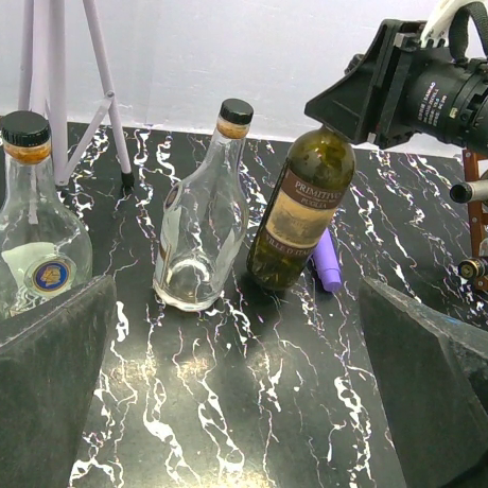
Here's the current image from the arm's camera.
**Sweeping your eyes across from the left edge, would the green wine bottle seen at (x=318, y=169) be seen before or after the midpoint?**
After

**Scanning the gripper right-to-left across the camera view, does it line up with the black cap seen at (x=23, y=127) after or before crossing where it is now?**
After

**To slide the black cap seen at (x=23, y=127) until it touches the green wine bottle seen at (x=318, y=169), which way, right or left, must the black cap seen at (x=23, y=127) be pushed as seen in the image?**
Right

